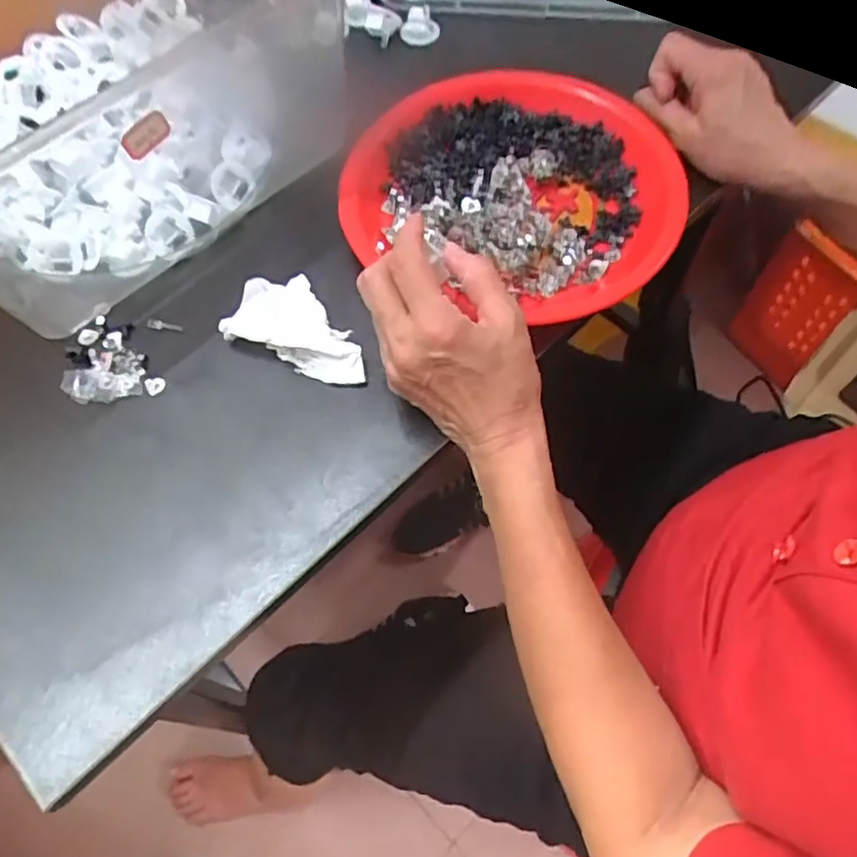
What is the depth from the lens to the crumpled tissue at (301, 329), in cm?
43.5
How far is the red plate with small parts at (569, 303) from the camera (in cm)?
45.5
